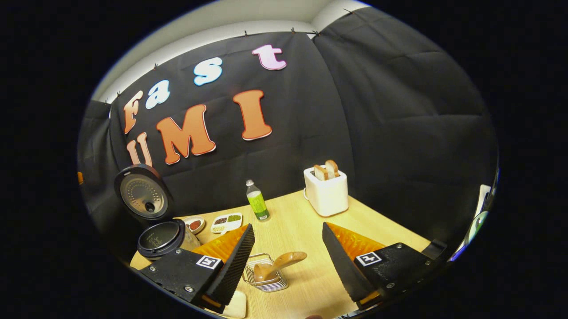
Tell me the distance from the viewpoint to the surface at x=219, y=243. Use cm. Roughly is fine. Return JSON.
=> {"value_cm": 10}
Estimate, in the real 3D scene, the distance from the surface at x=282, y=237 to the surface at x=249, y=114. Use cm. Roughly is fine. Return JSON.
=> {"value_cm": 68}
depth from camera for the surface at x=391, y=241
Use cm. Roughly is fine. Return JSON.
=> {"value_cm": 25}
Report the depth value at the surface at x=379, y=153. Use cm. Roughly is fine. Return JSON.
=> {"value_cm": 65}
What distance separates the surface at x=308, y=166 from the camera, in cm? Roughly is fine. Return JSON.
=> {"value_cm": 84}
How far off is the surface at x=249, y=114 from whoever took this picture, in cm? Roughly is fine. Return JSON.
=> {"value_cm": 71}
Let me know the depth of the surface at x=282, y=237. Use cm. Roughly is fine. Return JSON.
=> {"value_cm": 42}
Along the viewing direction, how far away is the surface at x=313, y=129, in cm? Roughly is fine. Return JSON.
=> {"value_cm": 80}
